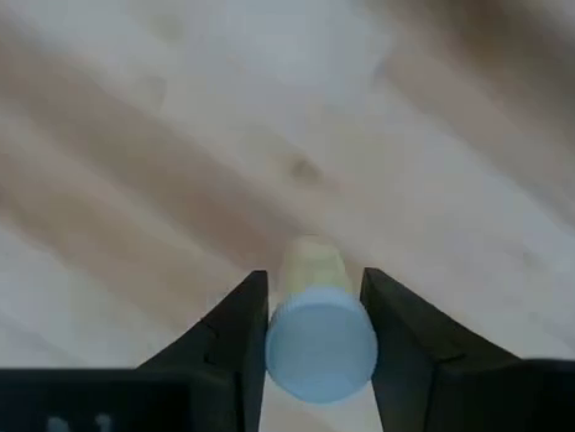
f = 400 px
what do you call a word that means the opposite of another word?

an antonym

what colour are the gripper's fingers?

the gripper's fingers are black.

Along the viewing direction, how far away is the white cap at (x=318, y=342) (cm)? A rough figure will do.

9 cm

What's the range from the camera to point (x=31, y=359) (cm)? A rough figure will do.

20 cm

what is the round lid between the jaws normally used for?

it's normally used to close a container and keep what's inside from spilling.

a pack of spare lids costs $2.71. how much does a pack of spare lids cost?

a pack of spare lids costs $2.71.

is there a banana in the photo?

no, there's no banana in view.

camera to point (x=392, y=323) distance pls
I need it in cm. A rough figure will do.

8 cm

